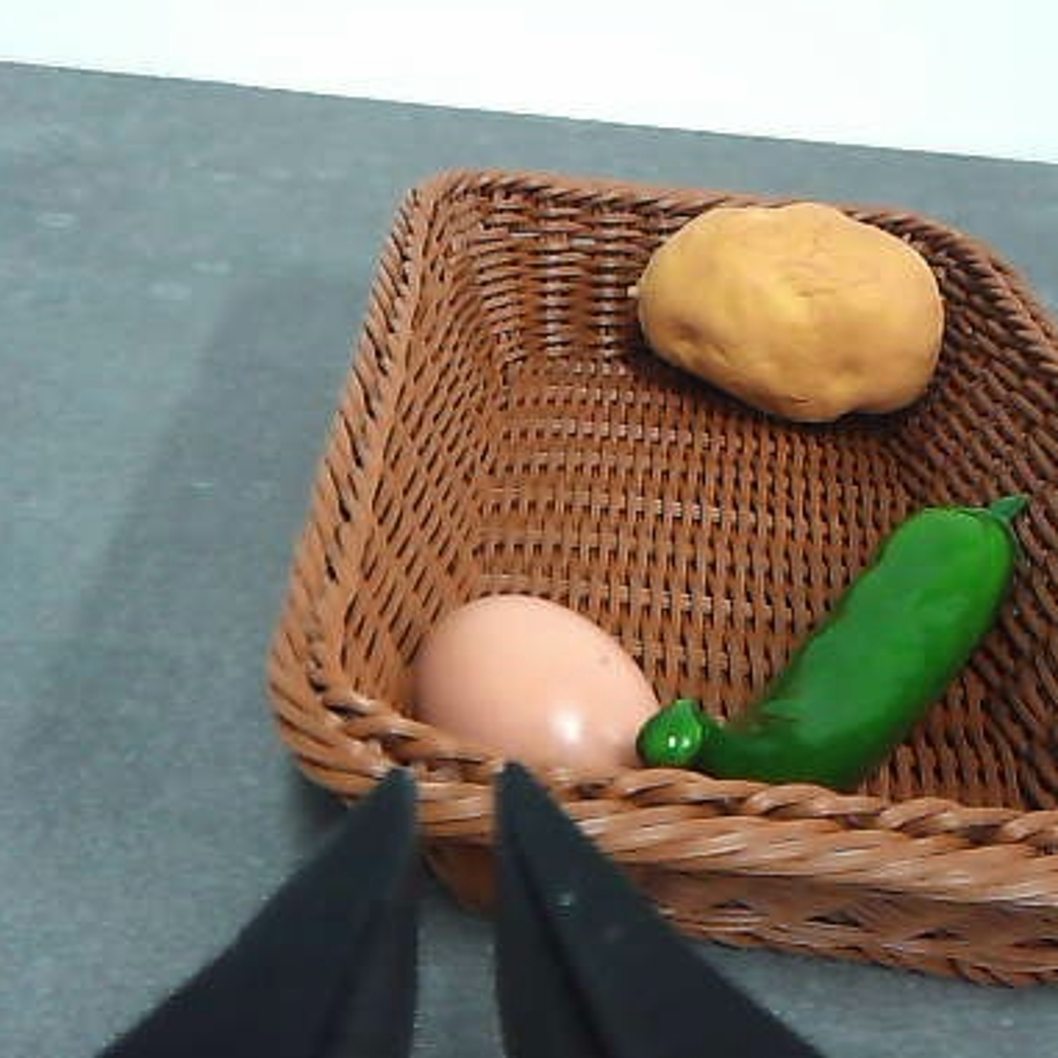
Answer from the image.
Prompt: How far does the camera sit from the green pepper located at 853,656?
Response: 10.7 inches

Prompt: What's the minimum gripper opening that fits around the potato located at 790,306?
Response: 2.5 inches

Prompt: The potato located at 790,306 — how long is it?
Response: 3.6 inches

Prompt: Distance of the egg located at 534,681 from the lens?
Response: 9.5 inches

